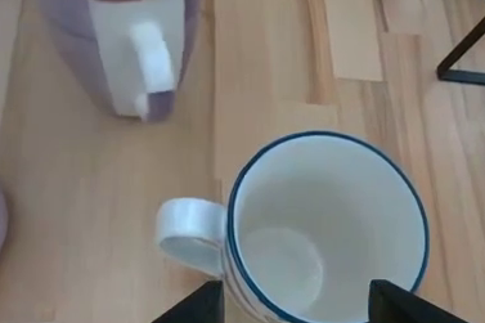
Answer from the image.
Question: If a reach ended at the thin black frame rod at [480, 79] instead of the white mug at [257, 245], which way must the arm go to fix it, left or right?
Answer: left

Question: With x set to the thin black frame rod at [480, 79]'s center column, would img[:, x:] contain the white mug at [257, 245]'s center?
Answer: no

